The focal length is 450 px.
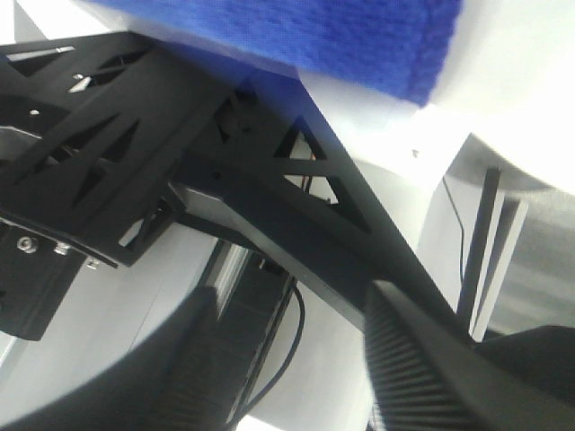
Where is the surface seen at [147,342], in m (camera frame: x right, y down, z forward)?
(-0.027, 0.028, 0.088)

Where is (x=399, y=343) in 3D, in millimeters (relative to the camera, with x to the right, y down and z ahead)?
(23, 30, 93)

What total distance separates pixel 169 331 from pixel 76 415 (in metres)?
0.028

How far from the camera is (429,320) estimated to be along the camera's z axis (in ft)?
0.312

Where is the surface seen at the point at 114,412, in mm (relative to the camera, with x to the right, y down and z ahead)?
(-25, 30, 65)

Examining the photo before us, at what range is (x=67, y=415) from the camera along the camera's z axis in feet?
0.210

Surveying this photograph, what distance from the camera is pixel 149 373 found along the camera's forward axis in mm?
77

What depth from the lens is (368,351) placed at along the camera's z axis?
0.388ft

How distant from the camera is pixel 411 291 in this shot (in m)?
0.129

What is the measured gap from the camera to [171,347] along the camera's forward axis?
0.085 metres

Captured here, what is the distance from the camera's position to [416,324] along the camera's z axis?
0.303 feet

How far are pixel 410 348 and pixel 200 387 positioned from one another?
4.8 centimetres

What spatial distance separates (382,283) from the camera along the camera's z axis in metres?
0.116

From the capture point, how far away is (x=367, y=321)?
0.119 metres
